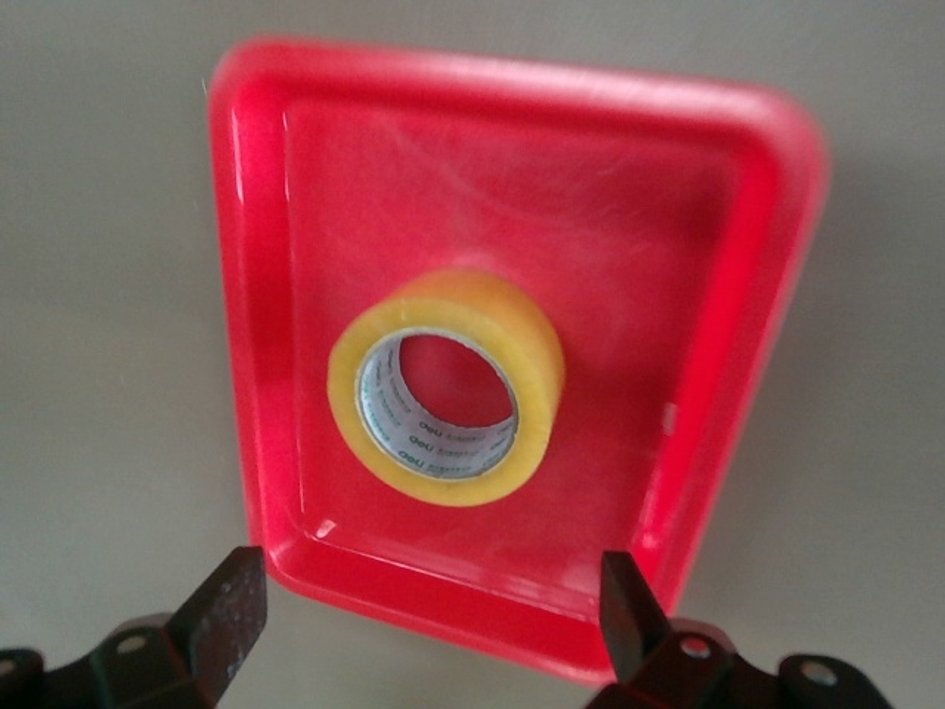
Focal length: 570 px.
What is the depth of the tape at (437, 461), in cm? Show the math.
Actual size: about 12.0 cm
Edge pixels: (357, 456), (551, 326)
Size in pixels = sqrt((551 - 357)^2 + (456 - 326)^2) = 234 px
Depth = focal length * actual size / size in pixels = 570 * 12.0 / 234 = 29.2 cm
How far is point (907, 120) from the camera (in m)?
0.220
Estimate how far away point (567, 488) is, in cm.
33.2
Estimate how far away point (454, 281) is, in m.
0.277
